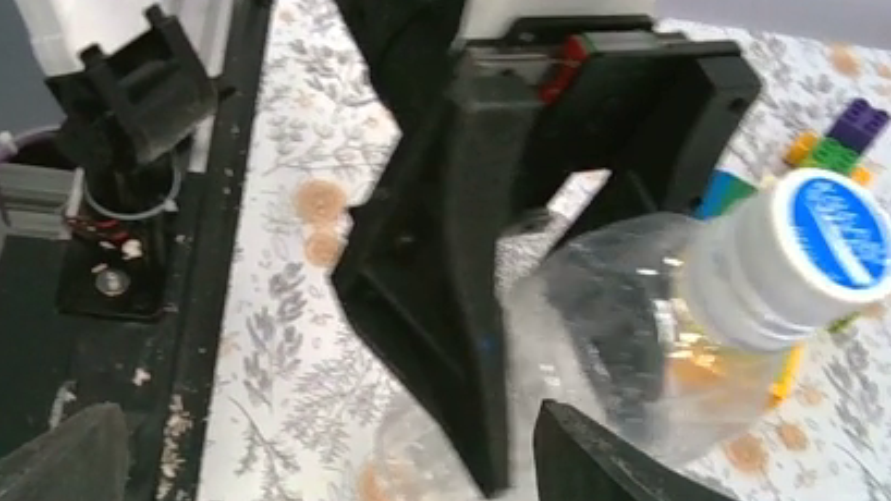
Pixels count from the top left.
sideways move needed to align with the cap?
88 millimeters right
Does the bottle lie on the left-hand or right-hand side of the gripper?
Right
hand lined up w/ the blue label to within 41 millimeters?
No
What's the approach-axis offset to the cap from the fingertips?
30 millimeters
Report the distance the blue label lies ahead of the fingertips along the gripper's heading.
36 millimeters
